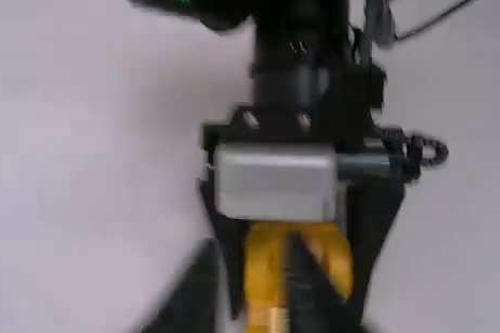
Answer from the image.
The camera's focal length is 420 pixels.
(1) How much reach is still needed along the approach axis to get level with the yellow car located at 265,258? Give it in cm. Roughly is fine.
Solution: 9
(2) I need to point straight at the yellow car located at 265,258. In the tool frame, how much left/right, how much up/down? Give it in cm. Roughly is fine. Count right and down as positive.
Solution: (1, 9)
